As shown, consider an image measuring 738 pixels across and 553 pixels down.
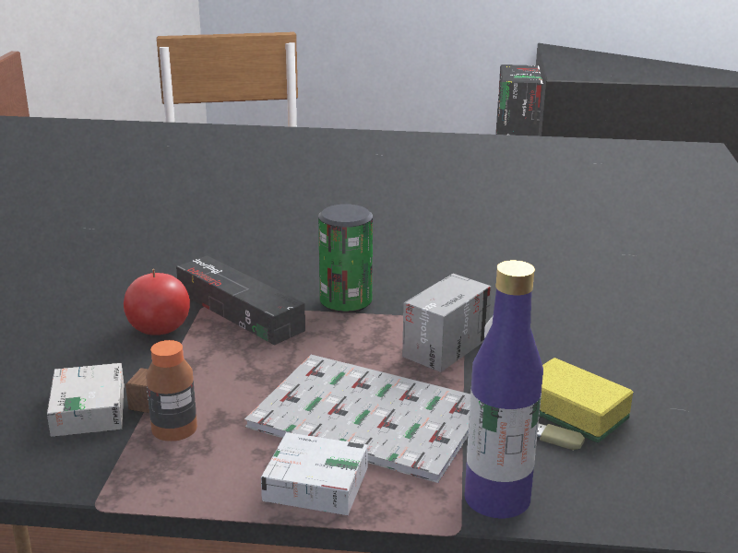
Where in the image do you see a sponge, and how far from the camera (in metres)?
[583, 400], 0.969 metres

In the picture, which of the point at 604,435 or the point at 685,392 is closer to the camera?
the point at 604,435

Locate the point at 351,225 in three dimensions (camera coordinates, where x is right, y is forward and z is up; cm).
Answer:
(-2.0, 115.1, 6.1)

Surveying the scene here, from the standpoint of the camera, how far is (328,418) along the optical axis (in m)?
0.978

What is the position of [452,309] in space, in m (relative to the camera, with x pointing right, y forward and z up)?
(0.091, 1.063, -0.036)

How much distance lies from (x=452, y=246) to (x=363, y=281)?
24.1 centimetres

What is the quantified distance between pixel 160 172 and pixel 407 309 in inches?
29.11

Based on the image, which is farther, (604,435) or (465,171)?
(465,171)

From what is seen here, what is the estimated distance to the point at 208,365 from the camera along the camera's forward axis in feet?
3.574

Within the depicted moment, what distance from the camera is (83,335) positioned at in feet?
3.779

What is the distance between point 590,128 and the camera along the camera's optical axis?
10.146ft

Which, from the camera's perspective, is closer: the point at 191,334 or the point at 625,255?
the point at 191,334

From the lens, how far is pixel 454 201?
5.087 ft

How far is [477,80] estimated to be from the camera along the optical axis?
12.213 feet

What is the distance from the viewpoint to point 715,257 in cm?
136.3

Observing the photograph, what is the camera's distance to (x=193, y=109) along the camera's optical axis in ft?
14.933

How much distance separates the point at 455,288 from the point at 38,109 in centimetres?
314.3

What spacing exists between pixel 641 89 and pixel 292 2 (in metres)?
1.690

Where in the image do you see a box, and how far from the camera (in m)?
(86,400), 0.974 m
